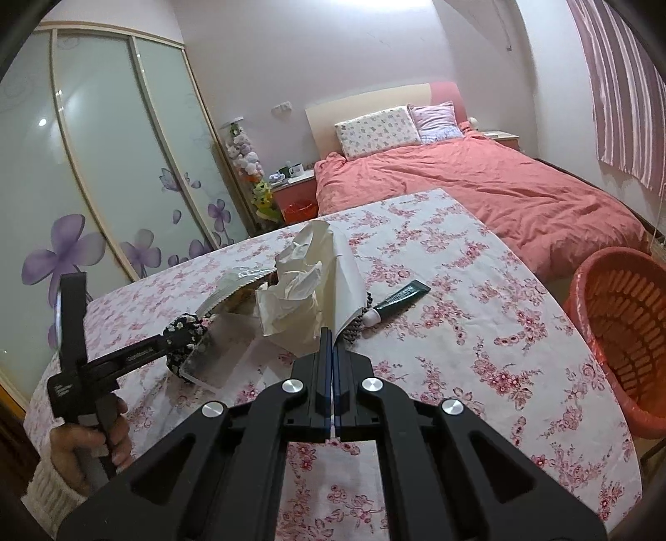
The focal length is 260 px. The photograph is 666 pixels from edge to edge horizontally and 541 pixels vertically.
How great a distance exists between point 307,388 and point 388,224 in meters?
0.34

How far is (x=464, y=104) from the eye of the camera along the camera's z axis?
1.83m

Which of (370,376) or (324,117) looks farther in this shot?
(324,117)

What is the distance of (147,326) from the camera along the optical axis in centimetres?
35.2

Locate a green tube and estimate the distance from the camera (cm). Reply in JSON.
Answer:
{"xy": [399, 298], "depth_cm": 24.2}

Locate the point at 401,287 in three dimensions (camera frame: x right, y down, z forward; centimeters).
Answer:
(7.2, 1.8, 26.4)

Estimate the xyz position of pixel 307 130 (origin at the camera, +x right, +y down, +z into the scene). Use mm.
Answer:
(-224, -1229, 2003)

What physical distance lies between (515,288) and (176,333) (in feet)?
1.12

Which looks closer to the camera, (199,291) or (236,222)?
(199,291)

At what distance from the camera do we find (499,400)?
0.445 ft

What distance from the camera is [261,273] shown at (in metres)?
0.24

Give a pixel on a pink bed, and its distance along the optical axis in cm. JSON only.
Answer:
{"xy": [478, 187], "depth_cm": 97.8}

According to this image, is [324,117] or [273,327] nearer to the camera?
[273,327]

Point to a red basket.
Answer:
[620,337]

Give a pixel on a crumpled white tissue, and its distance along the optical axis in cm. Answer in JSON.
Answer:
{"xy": [300, 291], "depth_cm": 14.4}

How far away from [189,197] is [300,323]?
171.1cm

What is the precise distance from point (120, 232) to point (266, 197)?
1402mm

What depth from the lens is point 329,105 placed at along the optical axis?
184.5cm

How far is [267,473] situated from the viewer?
44 mm

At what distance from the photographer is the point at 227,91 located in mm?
1729

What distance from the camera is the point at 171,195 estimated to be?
1317 millimetres

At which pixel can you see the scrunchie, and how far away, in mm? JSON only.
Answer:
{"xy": [185, 333], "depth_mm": 230}
